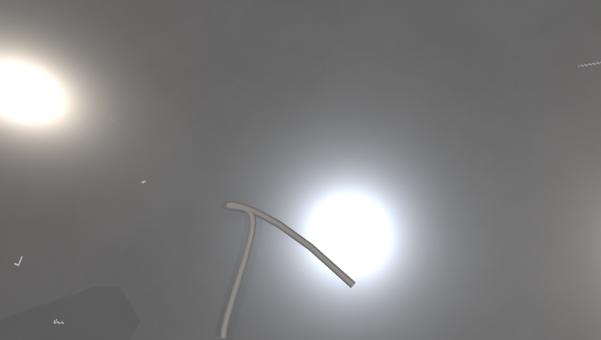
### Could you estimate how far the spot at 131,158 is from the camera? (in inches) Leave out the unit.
8.3

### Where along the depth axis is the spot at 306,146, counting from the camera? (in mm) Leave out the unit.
200

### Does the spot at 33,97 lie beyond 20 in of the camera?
No.

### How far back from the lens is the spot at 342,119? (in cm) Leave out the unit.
19.9

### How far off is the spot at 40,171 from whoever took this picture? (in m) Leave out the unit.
0.217

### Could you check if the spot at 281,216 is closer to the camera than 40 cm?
Yes.

